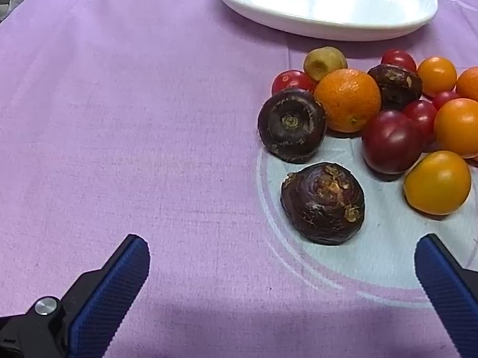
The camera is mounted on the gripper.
object width the dark red tomato at 392,140:
0.037 meters
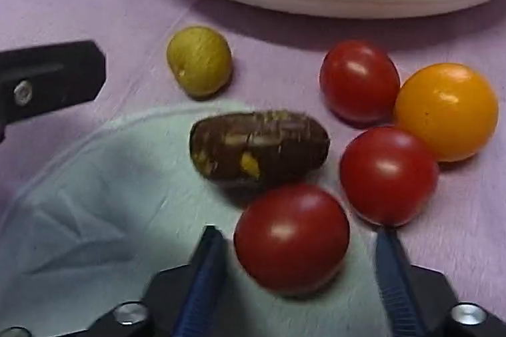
object width the dark wrinkled fruit at 256,149:
0.020 meters
